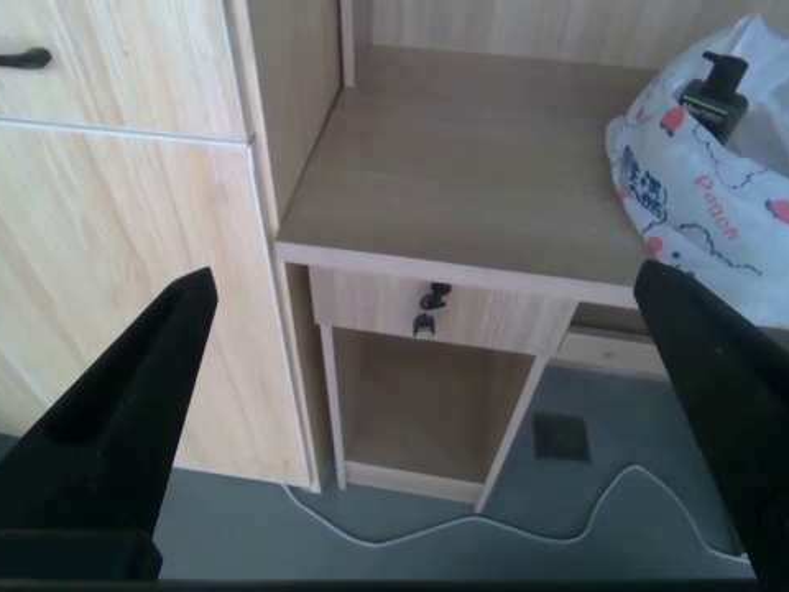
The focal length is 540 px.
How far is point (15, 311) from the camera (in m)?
0.68
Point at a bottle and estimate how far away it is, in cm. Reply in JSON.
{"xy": [710, 99], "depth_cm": 53.9}
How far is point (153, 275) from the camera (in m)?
0.59
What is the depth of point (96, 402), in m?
0.09
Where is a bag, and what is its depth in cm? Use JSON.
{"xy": [773, 221], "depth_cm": 43.9}
